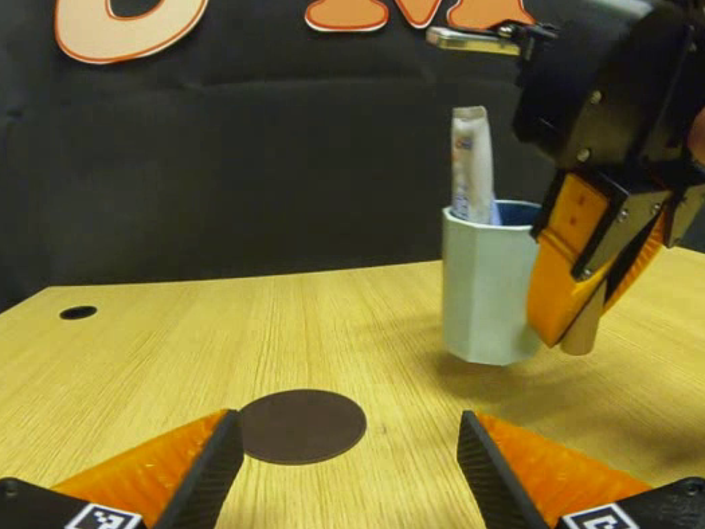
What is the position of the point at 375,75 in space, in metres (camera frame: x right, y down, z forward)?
(0.034, -0.305, 0.559)

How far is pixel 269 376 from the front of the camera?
1.192ft

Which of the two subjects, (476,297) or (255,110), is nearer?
(476,297)

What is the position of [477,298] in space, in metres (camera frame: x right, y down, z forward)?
(0.082, 0.026, 0.274)

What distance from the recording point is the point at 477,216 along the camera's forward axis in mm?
277

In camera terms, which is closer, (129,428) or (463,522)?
(463,522)

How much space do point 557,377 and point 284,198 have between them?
45.0 cm

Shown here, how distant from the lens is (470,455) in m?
0.134

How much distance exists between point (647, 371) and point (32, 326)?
696 mm

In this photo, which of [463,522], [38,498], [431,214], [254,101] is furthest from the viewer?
[431,214]

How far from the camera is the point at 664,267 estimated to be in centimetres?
56.5

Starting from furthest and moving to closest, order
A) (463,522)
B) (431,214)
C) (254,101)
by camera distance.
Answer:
(431,214) > (254,101) > (463,522)

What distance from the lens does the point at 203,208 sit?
0.590 m

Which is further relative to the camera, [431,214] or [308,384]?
[431,214]

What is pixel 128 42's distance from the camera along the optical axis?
0.472 meters

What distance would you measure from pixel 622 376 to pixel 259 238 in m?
0.509

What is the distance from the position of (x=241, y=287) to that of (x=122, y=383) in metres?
0.284

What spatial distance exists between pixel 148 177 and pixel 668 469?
0.681 metres

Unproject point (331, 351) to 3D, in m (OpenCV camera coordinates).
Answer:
(-0.021, 0.096, 0.410)

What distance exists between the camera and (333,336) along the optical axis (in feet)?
1.453

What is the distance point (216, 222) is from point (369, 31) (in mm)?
387

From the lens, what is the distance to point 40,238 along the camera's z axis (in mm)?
549

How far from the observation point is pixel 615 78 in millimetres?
121
